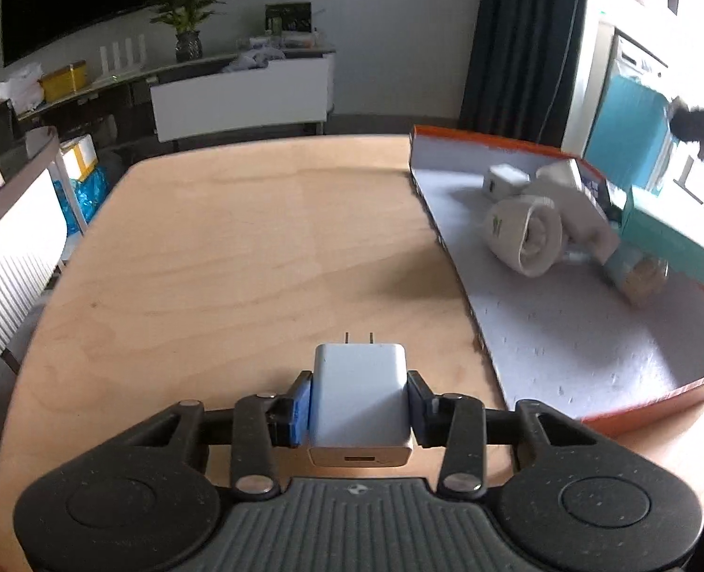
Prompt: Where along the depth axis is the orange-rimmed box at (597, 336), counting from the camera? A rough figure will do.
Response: 18 cm.

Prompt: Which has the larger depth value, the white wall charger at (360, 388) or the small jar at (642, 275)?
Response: The small jar.

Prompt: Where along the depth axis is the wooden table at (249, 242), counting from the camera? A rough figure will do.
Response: 23 cm.

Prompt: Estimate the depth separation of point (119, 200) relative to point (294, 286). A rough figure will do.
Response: 8 cm.

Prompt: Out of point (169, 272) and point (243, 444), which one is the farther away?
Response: Point (169, 272).

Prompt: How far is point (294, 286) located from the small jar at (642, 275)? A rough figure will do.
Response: 24 cm.

